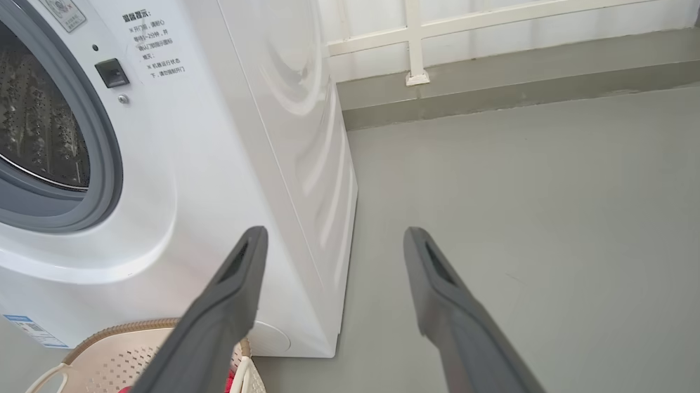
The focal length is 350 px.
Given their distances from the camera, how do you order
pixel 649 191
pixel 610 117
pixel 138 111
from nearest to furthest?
pixel 138 111 → pixel 649 191 → pixel 610 117

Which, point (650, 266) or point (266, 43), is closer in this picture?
point (266, 43)

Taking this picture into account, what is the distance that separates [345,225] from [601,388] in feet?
1.39

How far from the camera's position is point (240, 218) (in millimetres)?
339

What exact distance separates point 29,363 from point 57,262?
38.3 cm

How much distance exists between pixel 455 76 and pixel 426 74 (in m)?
0.09

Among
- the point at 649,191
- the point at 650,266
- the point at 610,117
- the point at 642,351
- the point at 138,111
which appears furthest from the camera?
the point at 610,117

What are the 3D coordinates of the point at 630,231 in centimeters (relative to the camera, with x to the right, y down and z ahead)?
(46.9, 5.8, 60.2)

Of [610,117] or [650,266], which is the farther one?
[610,117]

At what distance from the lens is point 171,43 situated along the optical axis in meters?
0.23

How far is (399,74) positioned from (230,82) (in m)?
0.96

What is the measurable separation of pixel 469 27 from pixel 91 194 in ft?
3.30

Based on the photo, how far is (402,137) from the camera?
0.99 meters

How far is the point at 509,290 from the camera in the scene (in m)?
0.56

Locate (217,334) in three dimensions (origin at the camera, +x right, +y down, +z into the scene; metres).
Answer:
(-0.026, 0.027, 0.067)

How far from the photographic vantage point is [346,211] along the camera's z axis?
0.69 meters

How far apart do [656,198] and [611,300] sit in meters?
0.26

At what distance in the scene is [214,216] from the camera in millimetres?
342

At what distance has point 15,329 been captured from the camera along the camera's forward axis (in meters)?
0.71

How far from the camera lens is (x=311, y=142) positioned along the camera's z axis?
0.48 metres

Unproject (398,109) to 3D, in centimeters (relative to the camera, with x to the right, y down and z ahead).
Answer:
(14.4, -25.9, 102.9)

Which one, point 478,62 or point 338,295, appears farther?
point 478,62

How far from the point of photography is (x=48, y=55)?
0.26m
